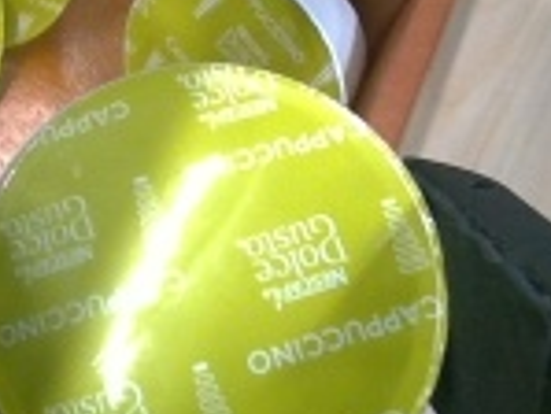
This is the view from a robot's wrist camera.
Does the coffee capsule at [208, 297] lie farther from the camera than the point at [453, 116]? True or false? false
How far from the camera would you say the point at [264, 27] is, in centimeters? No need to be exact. approx. 16 cm
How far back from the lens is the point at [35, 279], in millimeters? approx. 77 mm
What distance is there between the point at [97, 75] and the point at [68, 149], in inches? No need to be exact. approx. 4 in
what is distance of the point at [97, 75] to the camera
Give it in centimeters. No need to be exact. approx. 19 cm
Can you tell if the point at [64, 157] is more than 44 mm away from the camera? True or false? true
